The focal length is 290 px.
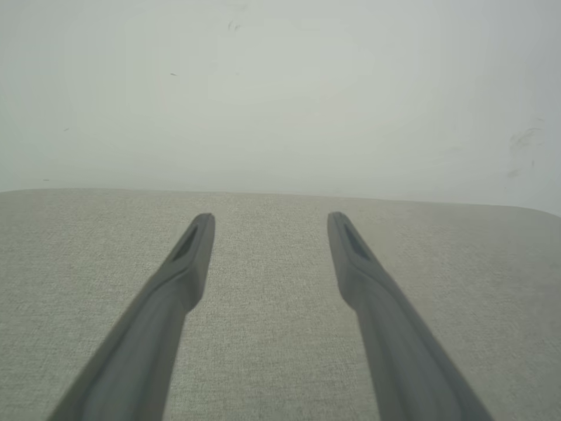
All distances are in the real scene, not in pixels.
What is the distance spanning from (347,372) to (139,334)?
0.663 feet

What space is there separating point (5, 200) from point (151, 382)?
1.606ft

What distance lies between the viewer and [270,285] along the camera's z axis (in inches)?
11.30

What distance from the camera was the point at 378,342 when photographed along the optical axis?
0.064 meters

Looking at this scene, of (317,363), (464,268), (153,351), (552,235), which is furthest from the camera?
(552,235)

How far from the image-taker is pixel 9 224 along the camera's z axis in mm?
332

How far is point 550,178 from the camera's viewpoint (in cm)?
76.7

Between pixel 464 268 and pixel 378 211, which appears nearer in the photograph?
pixel 464 268

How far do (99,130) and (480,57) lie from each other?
797 mm

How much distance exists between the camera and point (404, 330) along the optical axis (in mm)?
63

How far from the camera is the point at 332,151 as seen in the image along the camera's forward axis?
0.639 metres

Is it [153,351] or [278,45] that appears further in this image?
[278,45]

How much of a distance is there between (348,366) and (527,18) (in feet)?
2.540

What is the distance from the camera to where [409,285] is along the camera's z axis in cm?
31.2

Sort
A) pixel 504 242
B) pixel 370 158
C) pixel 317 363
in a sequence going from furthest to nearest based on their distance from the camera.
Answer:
pixel 370 158 → pixel 504 242 → pixel 317 363

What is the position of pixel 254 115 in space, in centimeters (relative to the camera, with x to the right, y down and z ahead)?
(-5.2, -19.3, 57.7)

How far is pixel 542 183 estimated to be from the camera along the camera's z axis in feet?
2.527

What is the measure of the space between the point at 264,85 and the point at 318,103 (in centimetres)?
11.6

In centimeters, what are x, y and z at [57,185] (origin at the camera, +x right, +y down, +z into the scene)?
(-46.7, -5.2, 59.1)

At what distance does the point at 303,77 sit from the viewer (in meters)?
0.556

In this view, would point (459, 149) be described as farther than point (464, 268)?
Yes

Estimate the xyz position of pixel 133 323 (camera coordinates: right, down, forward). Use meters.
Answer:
(-0.034, 0.026, 0.067)
